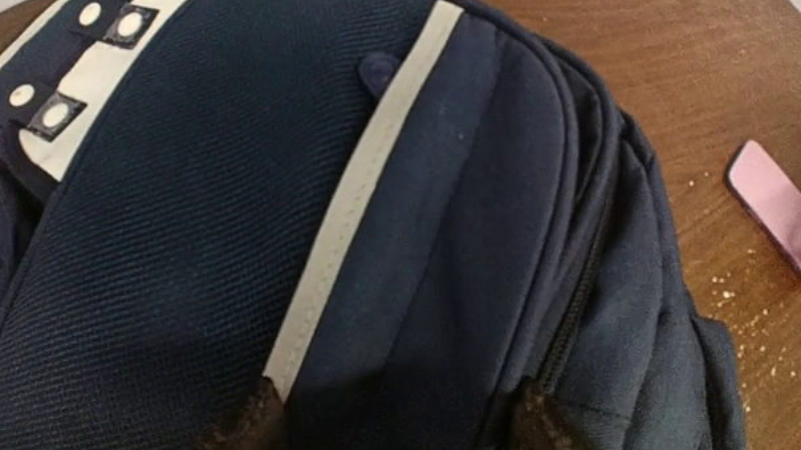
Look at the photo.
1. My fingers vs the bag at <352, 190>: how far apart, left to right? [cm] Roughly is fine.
The left/right displacement of the bag at <352, 190> relative to the tool tip is 1 cm left.
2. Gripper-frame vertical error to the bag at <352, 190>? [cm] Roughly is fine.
The up/down move of the end effector in its own frame that lines it up with the bag at <352, 190> is 3 cm up.
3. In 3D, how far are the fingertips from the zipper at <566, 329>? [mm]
The separation between the fingertips and the zipper at <566, 329> measures 44 mm.
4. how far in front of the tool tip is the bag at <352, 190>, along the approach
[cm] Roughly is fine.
Counting only the direction the gripper points, the bag at <352, 190> is ahead of the jaw tips by 4 cm.
